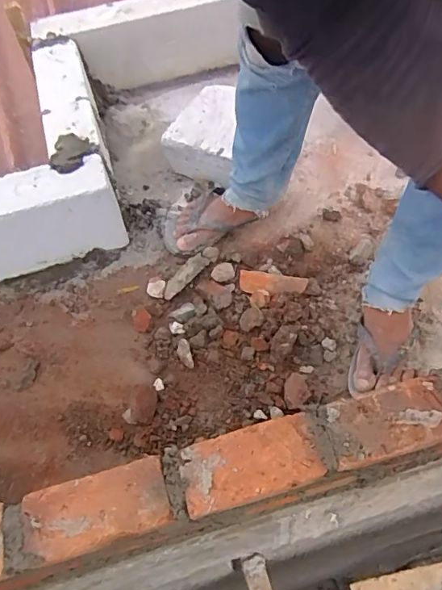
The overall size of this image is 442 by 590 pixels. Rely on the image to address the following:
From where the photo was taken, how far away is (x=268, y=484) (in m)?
0.583

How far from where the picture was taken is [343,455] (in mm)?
592

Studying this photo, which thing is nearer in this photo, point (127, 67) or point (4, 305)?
point (4, 305)

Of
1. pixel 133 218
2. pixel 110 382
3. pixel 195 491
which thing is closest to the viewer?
pixel 195 491

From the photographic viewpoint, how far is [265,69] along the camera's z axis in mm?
719

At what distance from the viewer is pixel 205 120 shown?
1.062 meters

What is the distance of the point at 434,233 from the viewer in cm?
69.1

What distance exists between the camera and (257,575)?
1.083 m

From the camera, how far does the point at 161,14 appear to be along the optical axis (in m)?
1.227

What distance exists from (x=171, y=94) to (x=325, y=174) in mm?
473

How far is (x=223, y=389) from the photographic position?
808mm

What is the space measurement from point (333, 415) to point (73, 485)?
35.5 centimetres

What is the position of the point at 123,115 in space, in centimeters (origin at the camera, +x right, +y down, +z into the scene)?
(-24.0, -43.6, 125.7)

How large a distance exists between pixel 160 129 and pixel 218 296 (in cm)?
54.6

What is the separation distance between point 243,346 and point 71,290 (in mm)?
366

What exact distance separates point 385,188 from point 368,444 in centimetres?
65.7

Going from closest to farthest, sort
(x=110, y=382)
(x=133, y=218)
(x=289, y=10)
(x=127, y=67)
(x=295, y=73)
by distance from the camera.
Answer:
1. (x=289, y=10)
2. (x=295, y=73)
3. (x=110, y=382)
4. (x=133, y=218)
5. (x=127, y=67)

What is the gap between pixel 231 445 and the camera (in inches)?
24.40

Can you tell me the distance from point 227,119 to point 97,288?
1.455 ft

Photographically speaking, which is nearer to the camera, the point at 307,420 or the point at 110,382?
the point at 307,420

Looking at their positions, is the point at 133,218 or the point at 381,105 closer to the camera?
the point at 381,105

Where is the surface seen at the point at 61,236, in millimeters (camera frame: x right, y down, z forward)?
(-296, -105, 926)

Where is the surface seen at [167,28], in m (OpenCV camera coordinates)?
(-0.126, -0.631, 1.242)
